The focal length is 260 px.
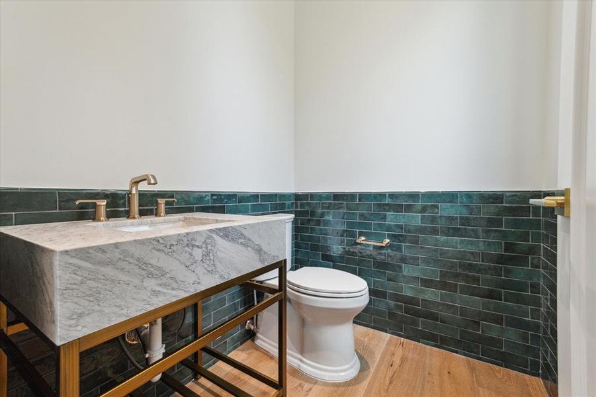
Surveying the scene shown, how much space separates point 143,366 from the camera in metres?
1.13

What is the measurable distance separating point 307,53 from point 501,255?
2.02 m

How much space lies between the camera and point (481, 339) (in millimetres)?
1566

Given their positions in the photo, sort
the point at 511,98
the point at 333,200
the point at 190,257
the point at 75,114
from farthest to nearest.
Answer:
the point at 333,200 > the point at 511,98 > the point at 75,114 > the point at 190,257

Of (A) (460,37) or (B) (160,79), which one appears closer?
(B) (160,79)

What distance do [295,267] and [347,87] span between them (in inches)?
59.9

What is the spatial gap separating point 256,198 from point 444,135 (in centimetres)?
131

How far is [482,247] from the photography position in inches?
61.6

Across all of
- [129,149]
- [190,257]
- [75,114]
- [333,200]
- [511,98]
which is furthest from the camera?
[333,200]

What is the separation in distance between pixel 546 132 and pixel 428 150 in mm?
581

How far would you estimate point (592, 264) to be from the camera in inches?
20.3

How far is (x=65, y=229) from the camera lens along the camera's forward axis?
75 centimetres

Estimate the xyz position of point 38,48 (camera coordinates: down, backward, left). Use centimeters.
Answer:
(-51, -87, 88)

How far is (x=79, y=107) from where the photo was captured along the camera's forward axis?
0.97 meters

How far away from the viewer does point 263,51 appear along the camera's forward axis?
1887 millimetres

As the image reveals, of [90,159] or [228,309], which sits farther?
[228,309]

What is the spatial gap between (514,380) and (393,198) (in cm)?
119

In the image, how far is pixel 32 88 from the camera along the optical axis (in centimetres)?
86

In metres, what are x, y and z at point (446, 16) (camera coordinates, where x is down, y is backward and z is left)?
(-1.16, -1.64, -0.95)

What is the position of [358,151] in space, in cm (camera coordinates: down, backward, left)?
(-36, -195, -46)

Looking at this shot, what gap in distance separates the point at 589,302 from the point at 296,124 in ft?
6.59

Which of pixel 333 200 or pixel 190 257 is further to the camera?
pixel 333 200

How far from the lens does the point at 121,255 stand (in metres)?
0.57
